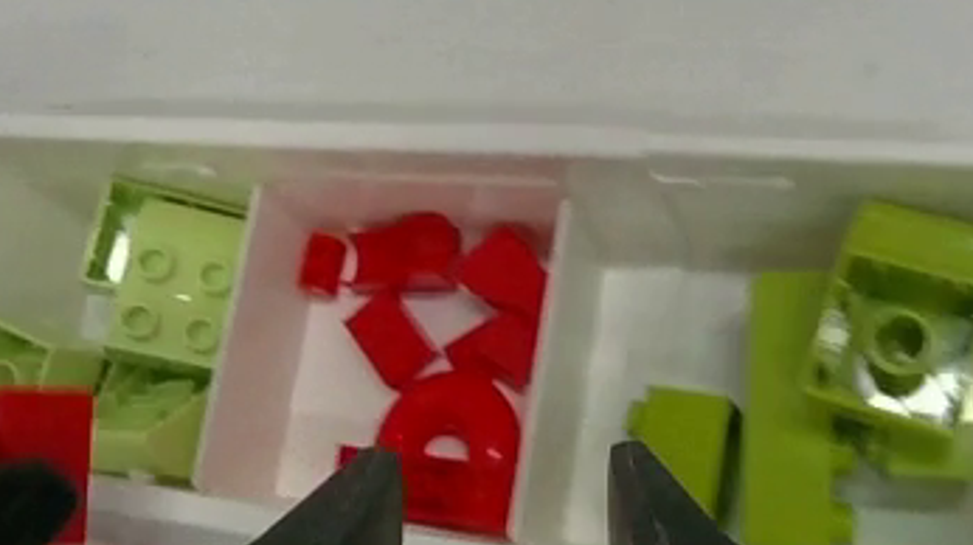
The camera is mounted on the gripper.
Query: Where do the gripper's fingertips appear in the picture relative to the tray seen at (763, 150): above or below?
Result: Below.
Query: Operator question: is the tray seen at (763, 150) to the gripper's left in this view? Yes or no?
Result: No.
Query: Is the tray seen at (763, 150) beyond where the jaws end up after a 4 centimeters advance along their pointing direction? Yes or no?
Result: Yes.
